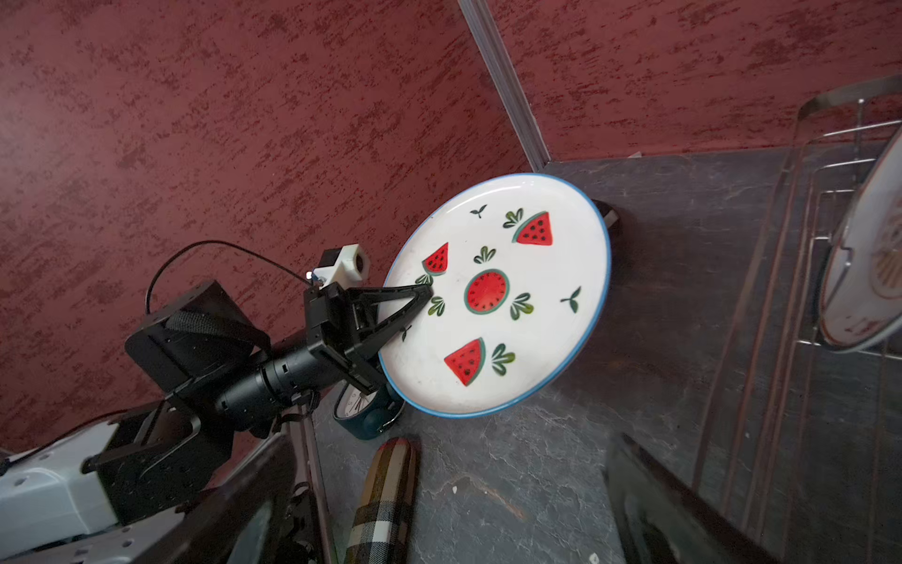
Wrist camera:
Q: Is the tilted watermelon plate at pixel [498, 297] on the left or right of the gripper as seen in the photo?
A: Right.
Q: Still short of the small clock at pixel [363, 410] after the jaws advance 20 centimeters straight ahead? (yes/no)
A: Yes.
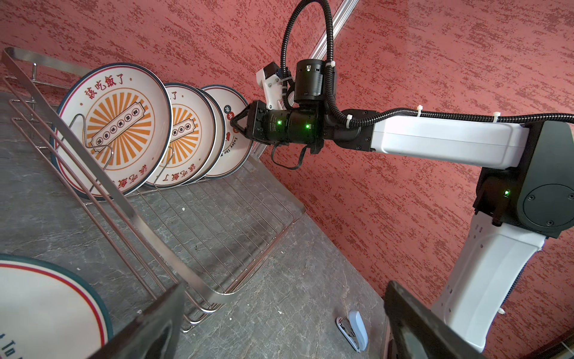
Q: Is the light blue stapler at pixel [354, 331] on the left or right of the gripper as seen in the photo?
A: Right.
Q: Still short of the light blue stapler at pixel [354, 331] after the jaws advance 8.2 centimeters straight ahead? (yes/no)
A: Yes.
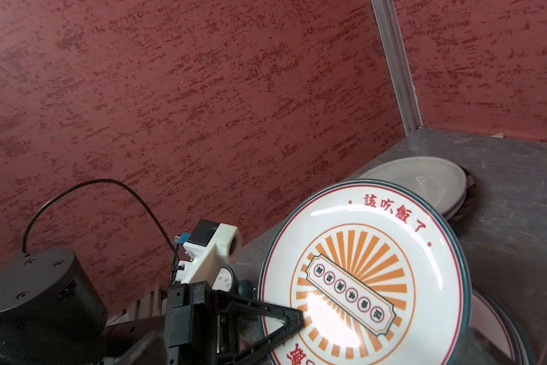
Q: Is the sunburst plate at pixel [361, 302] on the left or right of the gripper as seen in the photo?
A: Right.
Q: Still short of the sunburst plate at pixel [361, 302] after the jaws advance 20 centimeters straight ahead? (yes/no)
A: No.
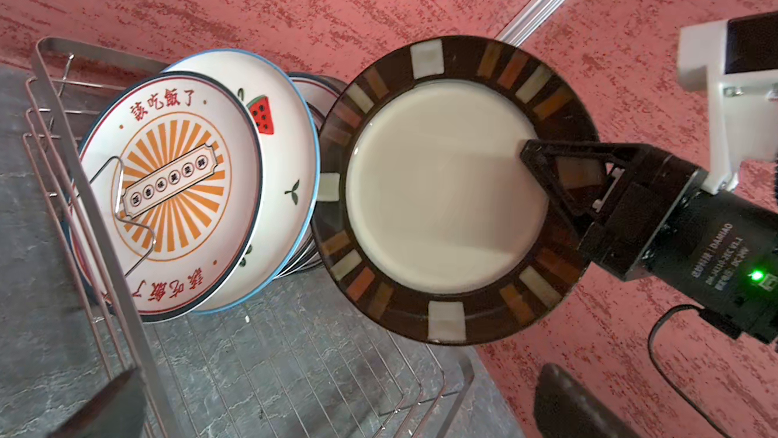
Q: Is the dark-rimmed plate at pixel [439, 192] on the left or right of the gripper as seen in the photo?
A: Right.
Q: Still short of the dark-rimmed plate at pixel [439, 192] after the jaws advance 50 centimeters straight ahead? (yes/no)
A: No.
